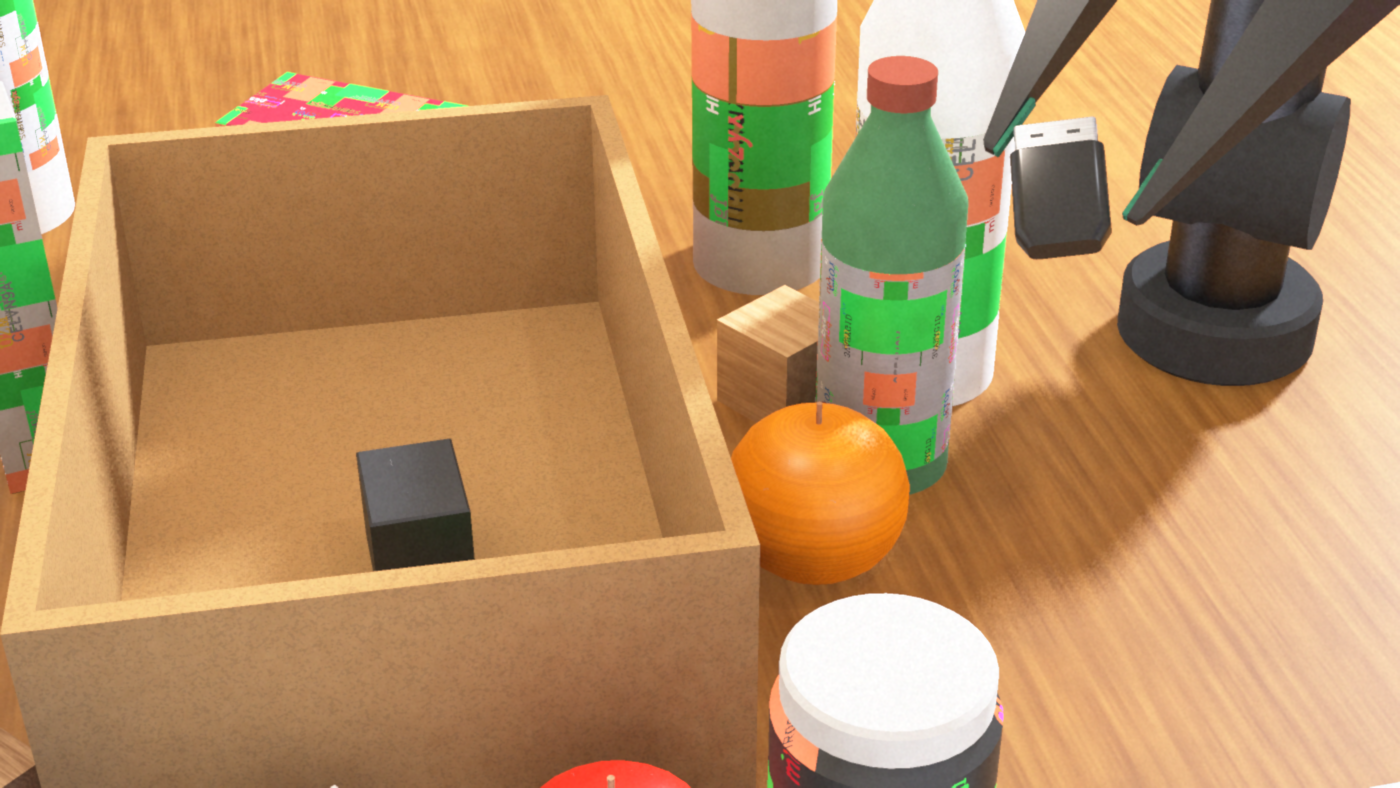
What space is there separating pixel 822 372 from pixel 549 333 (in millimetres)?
190

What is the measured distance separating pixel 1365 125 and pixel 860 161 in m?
0.54

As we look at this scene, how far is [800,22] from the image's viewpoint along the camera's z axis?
98.1 centimetres

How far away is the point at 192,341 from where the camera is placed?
1023mm

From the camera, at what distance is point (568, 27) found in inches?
54.05

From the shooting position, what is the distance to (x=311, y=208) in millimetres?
993

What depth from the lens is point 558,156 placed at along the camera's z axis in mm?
1002

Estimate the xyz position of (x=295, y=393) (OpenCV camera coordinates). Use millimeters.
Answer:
(-204, 0, 982)

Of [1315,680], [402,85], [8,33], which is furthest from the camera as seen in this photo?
[402,85]

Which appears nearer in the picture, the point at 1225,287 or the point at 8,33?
the point at 1225,287

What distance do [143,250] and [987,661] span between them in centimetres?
56.3

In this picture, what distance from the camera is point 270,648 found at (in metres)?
0.68

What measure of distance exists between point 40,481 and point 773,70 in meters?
0.44

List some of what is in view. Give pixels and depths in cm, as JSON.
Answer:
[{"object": "jar", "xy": [885, 699], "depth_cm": 58.1}, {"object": "block", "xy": [414, 506], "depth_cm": 82.3}]

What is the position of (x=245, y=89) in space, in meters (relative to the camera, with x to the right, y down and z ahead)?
(-0.302, -0.202, 1.289)

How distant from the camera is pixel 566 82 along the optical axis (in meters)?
1.30

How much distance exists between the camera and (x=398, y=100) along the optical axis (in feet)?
3.64

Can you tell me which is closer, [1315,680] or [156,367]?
[1315,680]
